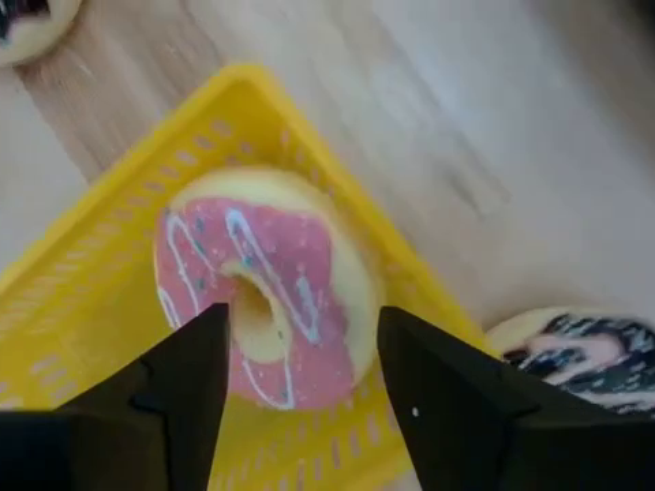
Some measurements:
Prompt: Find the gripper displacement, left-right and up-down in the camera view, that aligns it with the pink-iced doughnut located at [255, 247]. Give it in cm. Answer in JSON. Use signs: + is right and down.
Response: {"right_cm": -1.3, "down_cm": -1.4}

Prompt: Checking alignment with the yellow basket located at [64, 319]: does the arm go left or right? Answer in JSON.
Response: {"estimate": "left"}

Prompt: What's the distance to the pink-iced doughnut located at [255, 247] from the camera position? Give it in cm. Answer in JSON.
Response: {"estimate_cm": 11.8}

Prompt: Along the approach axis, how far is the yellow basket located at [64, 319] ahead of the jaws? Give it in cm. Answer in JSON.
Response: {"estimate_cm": 6.6}

